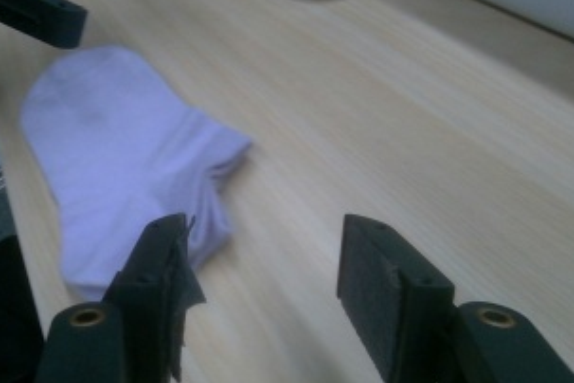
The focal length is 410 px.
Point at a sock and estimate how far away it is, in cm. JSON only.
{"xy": [129, 152], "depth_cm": 20.4}
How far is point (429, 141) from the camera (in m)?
0.177
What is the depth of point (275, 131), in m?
0.200
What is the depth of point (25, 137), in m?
0.240
